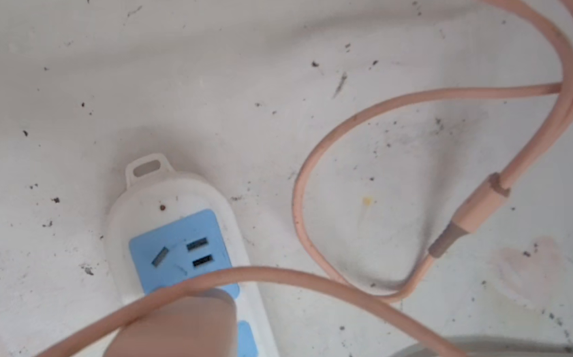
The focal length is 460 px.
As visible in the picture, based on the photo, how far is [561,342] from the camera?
261 mm

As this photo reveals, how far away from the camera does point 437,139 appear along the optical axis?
23.5 centimetres

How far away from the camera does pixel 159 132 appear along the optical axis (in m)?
0.190

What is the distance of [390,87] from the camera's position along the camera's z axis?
0.226 metres

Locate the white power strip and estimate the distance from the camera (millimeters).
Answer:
(170,209), 164 millimeters

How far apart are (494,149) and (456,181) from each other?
23 mm

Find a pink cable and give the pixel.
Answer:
(412, 331)

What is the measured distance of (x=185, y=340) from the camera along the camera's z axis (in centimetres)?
8.8

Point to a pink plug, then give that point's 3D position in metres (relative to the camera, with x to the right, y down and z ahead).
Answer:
(170,351), at (-0.023, 0.032, 0.086)

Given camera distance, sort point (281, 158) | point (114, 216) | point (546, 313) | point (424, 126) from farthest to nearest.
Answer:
point (546, 313) → point (424, 126) → point (281, 158) → point (114, 216)

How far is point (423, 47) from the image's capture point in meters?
0.231

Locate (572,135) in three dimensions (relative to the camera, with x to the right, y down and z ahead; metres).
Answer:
(0.128, -0.019, 0.259)

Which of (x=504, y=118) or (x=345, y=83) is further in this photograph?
(x=504, y=118)

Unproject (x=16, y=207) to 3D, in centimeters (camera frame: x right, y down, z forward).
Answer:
(-11.1, 1.1, 16.9)

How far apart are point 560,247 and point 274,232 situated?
140 millimetres

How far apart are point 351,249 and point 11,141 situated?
0.156 metres

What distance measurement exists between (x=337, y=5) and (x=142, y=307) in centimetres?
15.9

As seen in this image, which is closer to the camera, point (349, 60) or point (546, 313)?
point (349, 60)

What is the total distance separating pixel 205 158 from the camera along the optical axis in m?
0.197

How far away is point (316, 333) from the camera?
0.217 m
